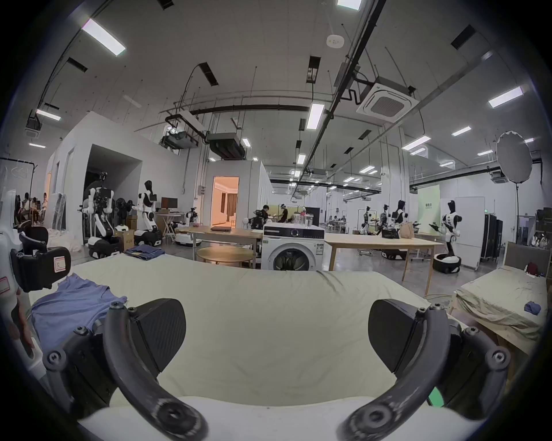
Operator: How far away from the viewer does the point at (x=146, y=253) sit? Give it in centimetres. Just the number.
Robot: 94.7
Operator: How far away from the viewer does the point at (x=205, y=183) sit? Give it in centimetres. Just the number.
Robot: 638.4
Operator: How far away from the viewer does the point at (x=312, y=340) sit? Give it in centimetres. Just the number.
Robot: 41.3
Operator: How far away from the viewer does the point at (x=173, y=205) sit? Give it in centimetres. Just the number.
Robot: 505.3
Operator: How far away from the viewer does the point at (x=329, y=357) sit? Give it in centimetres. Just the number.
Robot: 33.4
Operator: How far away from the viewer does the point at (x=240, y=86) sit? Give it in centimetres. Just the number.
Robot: 424.7
